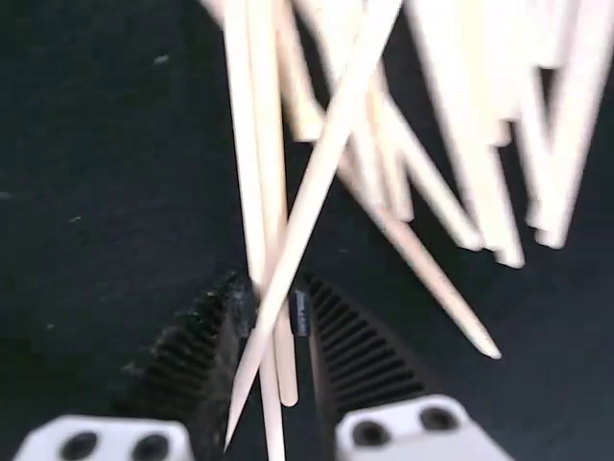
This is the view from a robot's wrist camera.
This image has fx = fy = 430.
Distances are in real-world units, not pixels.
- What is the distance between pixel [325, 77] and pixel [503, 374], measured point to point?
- Straight line: 14.9 cm.
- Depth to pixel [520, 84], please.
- 13.2 cm.
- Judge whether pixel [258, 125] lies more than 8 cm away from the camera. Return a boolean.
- True
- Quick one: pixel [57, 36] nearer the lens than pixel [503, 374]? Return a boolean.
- True
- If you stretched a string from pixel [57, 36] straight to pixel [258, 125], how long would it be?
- My estimate is 5.0 cm.
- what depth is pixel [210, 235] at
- Depth: 13.0 cm.
